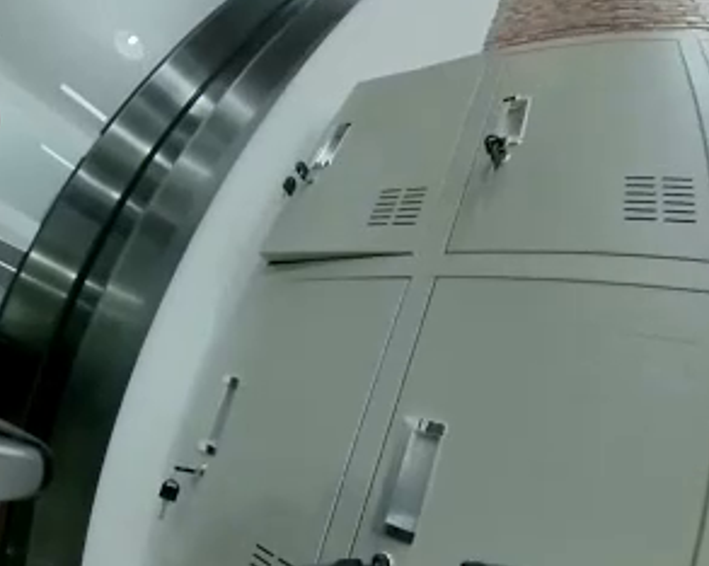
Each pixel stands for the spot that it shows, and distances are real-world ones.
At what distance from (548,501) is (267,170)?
62.3cm

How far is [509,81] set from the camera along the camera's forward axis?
524 mm

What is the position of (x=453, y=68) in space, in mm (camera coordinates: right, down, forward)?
(162, -394, 635)

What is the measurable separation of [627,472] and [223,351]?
52.5 centimetres

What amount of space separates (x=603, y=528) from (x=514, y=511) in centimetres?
6.8

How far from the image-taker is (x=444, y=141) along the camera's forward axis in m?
0.52

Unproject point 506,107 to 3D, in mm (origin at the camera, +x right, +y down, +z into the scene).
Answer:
(202, -256, 488)

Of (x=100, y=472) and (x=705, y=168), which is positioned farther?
(x=100, y=472)

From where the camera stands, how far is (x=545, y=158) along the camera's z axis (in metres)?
0.40

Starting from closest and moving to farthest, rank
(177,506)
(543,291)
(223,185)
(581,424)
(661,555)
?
1. (661,555)
2. (581,424)
3. (543,291)
4. (177,506)
5. (223,185)

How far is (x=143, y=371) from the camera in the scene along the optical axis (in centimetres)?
47.0

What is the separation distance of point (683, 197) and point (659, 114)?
0.460 ft

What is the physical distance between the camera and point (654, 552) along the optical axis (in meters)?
0.14

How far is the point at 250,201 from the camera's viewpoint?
24.15 inches

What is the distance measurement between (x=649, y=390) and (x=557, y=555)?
0.465ft

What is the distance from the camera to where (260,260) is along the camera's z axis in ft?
2.04

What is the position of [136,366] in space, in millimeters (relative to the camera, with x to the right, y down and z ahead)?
(-296, 97, 463)

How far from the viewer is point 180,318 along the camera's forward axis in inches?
20.44

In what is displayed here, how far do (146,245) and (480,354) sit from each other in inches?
17.14

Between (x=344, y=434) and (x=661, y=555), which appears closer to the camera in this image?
(x=661, y=555)

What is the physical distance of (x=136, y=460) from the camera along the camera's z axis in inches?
17.22

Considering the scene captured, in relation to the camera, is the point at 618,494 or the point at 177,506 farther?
the point at 177,506

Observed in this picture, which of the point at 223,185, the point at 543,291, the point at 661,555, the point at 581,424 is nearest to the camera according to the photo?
the point at 661,555
